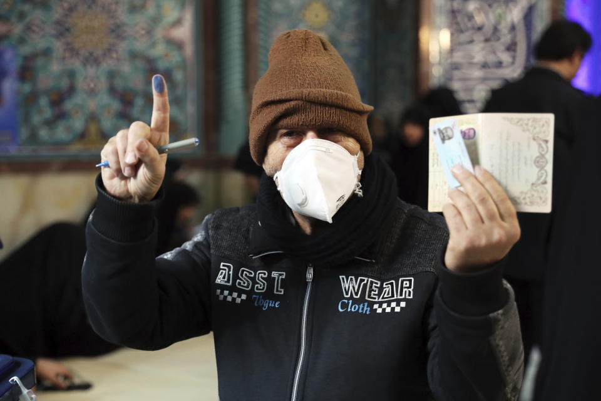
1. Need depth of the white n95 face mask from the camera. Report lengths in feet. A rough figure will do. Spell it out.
Five feet
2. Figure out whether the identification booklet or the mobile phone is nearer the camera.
The identification booklet
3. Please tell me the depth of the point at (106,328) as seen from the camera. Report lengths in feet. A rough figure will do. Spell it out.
Five feet
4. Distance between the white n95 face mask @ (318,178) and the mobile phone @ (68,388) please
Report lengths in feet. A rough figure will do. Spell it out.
Four feet
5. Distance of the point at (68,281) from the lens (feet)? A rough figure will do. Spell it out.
Ten feet
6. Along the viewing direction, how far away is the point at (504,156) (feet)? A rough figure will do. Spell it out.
Five feet
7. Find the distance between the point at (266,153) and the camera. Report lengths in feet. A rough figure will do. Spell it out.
Six feet
